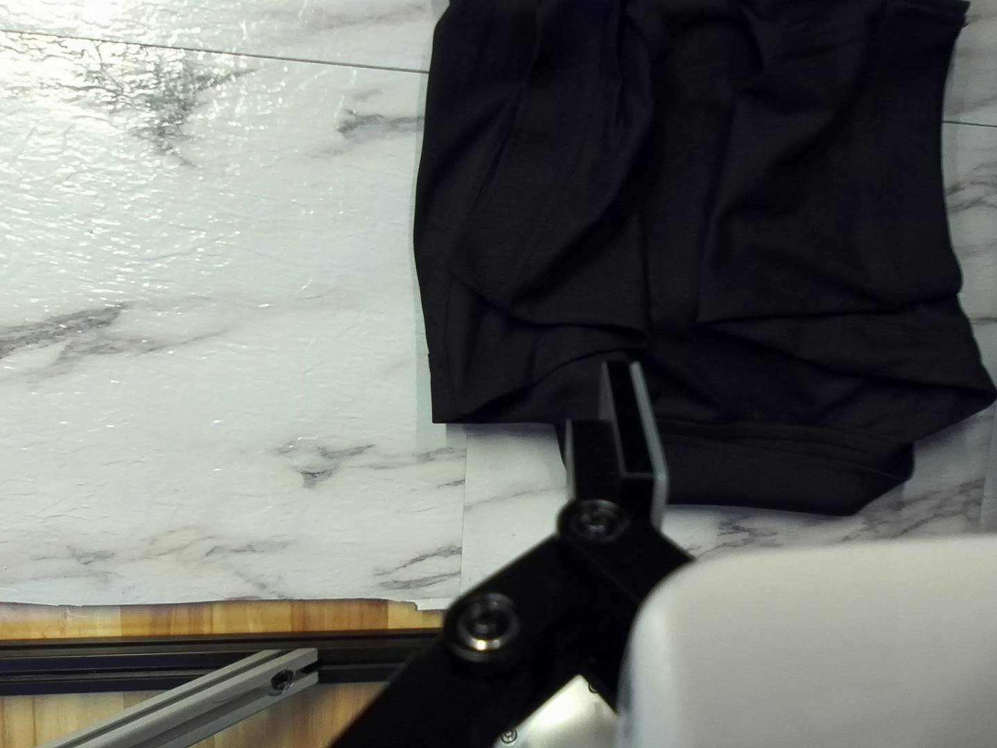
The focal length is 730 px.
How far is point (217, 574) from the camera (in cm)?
37.6
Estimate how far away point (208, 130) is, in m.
0.35
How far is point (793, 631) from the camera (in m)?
0.07
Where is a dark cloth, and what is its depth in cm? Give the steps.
Location: (681, 214)
Endpoints: (417, 256), (953, 256)
Apparent size = 953 − 417 = 536 px
Real size ≈ 27.8 cm
Distance from the camera = focal length × real size ÷ apparent size = 730 × 27.8 ÷ 536 = 37.9 cm
